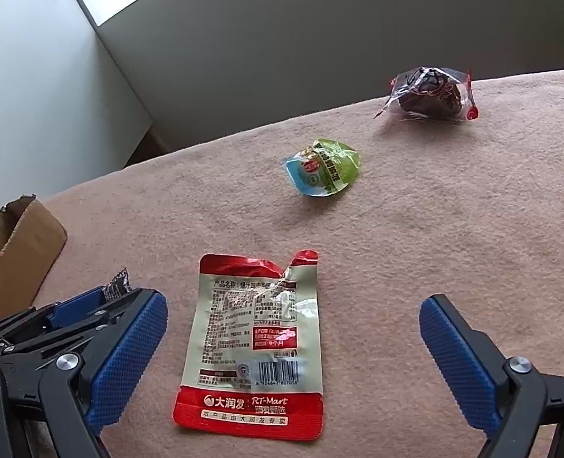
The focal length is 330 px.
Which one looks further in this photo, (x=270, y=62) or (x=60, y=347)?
(x=270, y=62)

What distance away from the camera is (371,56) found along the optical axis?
603 millimetres

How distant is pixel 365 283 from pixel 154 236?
0.176m

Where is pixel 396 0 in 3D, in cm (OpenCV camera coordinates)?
(22.7, -45.0, 49.7)

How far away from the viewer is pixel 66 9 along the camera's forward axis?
50.3 centimetres

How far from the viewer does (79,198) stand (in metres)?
0.371

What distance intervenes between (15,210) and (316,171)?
430 millimetres

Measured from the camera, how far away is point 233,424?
0.443ft

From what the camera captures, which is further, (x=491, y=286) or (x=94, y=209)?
(x=94, y=209)

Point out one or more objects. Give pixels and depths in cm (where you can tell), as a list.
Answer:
- black packet (117,282): 21.9 cm
- flat red-and-cream pouch (252,346): 15.0 cm
- clear red-edged wrapper (432,90)
- green-and-yellow snack (325,166): 20.4 cm

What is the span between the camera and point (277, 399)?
13.6cm

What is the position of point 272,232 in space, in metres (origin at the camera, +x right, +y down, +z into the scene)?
(-0.006, 0.002, 0.207)

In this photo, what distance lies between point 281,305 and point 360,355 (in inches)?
1.83

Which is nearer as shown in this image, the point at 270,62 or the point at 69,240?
the point at 69,240

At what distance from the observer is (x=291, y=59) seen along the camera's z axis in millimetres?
637

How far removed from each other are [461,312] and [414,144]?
0.408 ft

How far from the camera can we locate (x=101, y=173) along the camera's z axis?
0.640 m

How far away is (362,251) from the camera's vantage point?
0.569ft
